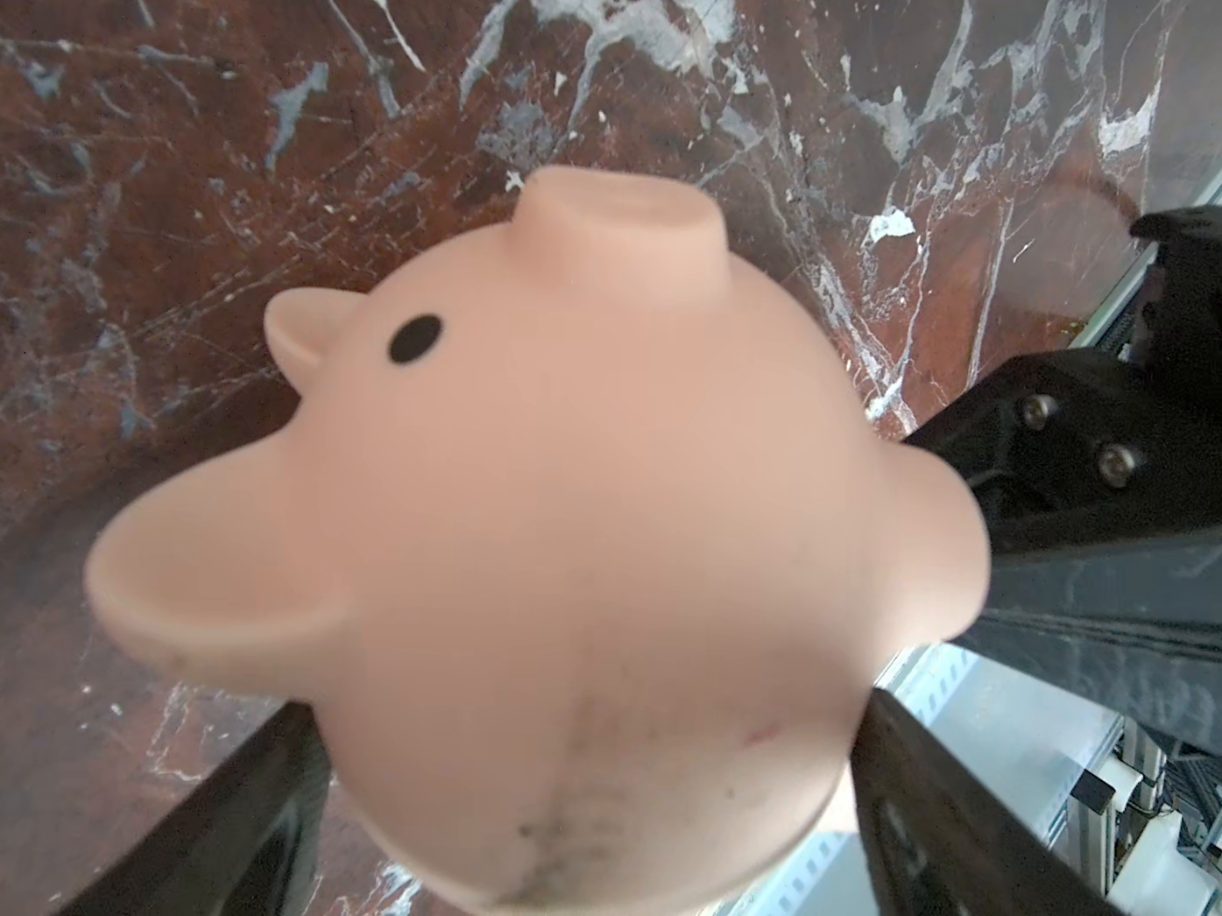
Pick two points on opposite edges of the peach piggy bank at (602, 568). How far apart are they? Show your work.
Physical span ≈ 11.4 cm
Edges: (268, 307), (845, 758)
Apparent span = √((845 - 268)² + (758 - 307)²) = 732 px
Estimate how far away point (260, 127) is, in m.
0.11
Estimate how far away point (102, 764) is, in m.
0.13
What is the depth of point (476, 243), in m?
0.08
